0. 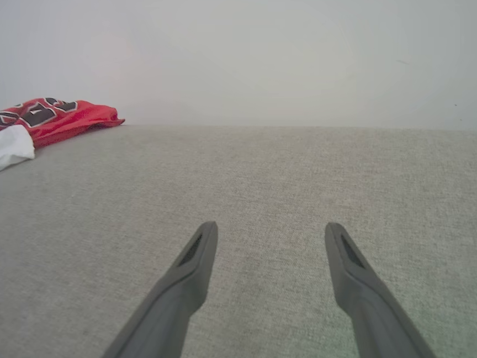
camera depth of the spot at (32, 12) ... 0.602 m
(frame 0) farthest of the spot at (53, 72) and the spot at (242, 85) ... the spot at (53, 72)
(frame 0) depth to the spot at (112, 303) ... 0.155 m
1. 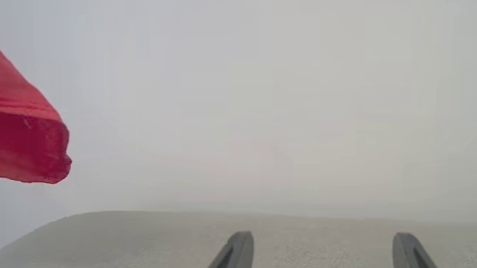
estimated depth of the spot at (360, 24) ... 0.535 m
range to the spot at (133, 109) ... 0.787 m
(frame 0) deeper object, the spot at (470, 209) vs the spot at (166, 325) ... the spot at (470, 209)
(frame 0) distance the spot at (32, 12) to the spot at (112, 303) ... 0.707 m
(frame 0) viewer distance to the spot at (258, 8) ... 0.423 m
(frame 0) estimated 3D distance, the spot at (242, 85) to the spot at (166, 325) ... 0.483 m
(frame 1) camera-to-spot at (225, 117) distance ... 0.695 m
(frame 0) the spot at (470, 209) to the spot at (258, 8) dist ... 0.406 m
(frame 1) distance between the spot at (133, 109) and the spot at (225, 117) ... 0.203 m
